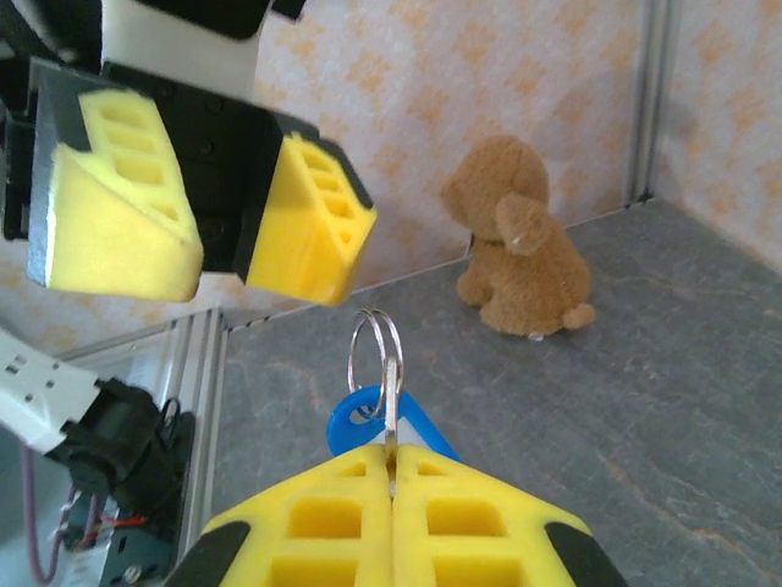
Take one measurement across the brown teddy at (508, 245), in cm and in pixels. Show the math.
True size ~ 22.5 cm
Endpoints: (469, 155), (546, 334)
Size in pixels = sqrt((546 - 469)**2 + (334 - 155)**2) = 195 px
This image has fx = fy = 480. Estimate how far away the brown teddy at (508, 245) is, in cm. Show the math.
Distance from the camera = focal length * true size / size in pixels = 480 * 22.5 / 195 = 55.4 cm
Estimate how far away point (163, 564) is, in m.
0.447
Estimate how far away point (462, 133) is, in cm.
69.4
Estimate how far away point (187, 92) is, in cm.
15.7
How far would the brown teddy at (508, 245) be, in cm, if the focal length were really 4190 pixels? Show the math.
Distance from the camera = focal length * true size / size in pixels = 4190 * 22.5 / 195 = 483.5 cm
